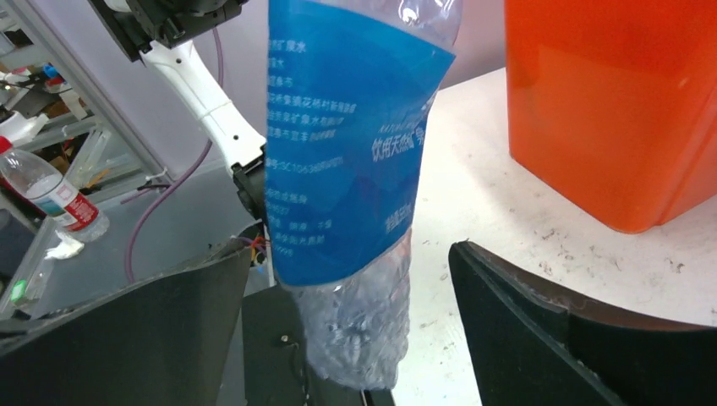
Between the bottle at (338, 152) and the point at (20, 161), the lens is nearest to the bottle at (338, 152).
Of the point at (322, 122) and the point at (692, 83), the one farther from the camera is the point at (692, 83).
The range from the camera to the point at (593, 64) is 14 in.
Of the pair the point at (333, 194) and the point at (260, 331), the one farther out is the point at (260, 331).
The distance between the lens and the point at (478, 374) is 5 in.
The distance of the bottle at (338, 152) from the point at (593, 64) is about 16 in.
